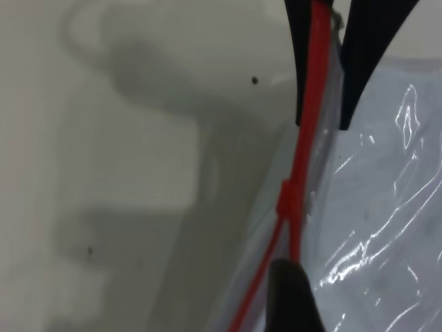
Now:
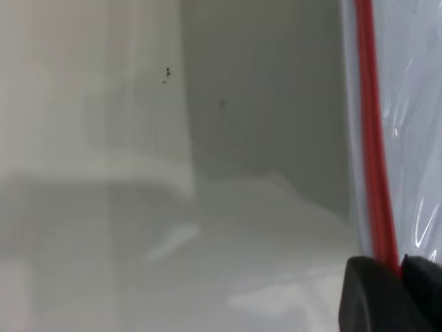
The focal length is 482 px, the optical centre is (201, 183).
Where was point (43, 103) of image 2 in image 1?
[0, 298]
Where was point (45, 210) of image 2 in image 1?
out of view
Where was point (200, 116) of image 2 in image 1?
[130, 273]
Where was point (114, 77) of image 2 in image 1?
[53, 260]
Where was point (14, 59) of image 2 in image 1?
out of view
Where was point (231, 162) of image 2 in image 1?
[164, 304]
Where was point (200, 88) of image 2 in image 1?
[126, 250]
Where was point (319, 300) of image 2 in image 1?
out of view
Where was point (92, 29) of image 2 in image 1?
[29, 228]
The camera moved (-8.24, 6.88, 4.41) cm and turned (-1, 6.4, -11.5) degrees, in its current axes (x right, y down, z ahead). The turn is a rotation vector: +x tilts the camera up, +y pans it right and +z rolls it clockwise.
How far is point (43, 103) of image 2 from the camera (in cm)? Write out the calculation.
In image 1: (0, 298)
Lens distortion: small
Corrected for the turn = (0, 298) rotated by (1, -6.4, 11.5) degrees = (-85, 245)
Parallax in y = 245 - 103 = 142 px
Pixels from centre = 245 - 183 = 62 px
Depth = (focal length * move down - pixels from centre * move ahead) / parallax = (482 * 6.88 - 62 * 4.41) / 142 = (3316.16 - 273.42) / 142 = 3042.74 / 142 = 21.4 cm
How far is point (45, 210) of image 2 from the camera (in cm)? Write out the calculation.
In image 1: out of view, so can't triangulate
Depth by eye: about 21.6 cm
